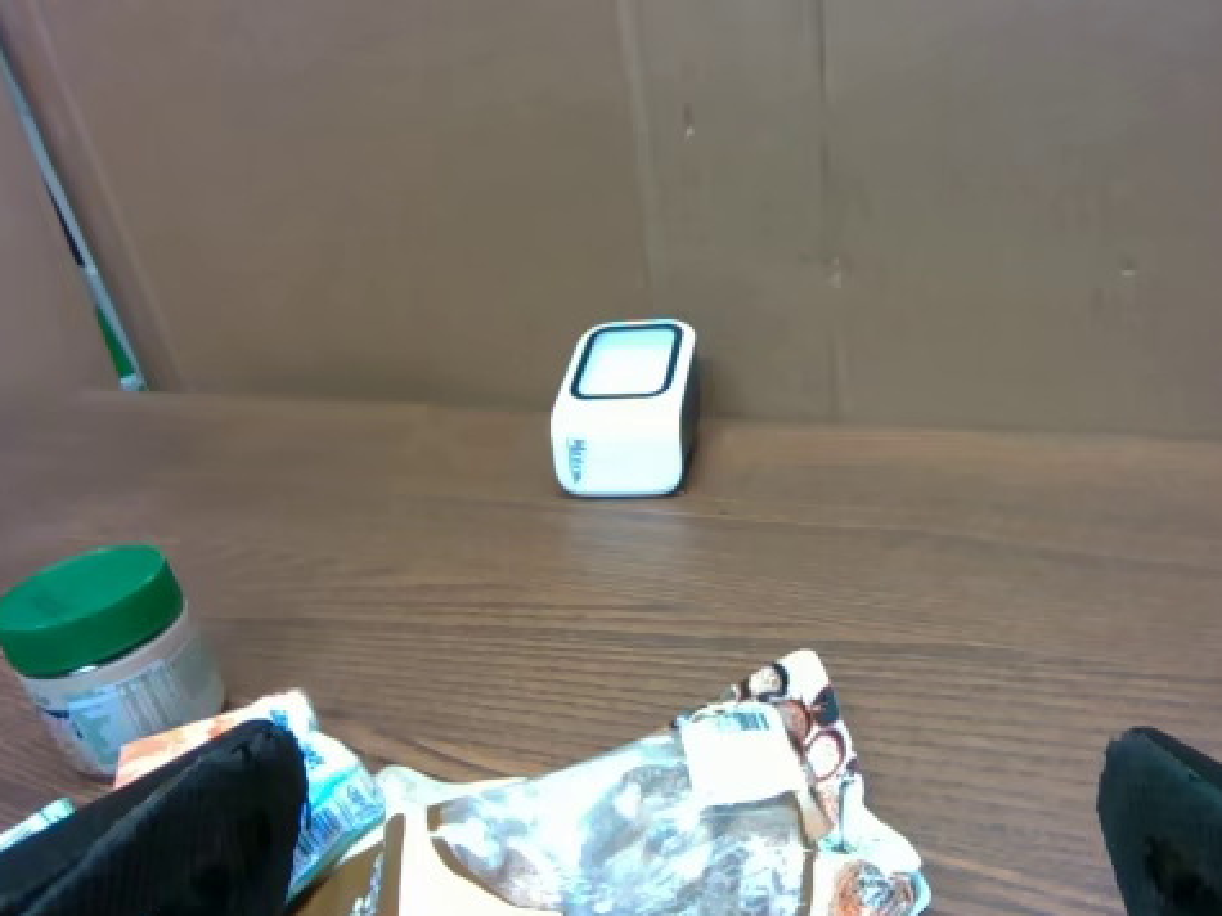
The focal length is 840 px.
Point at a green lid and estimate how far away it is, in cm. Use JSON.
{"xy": [101, 600], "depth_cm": 34.8}
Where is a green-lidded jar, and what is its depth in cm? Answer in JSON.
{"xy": [106, 652], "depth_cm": 34.4}
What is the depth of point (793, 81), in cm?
55.4
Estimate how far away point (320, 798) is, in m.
0.30
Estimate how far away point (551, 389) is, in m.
0.75
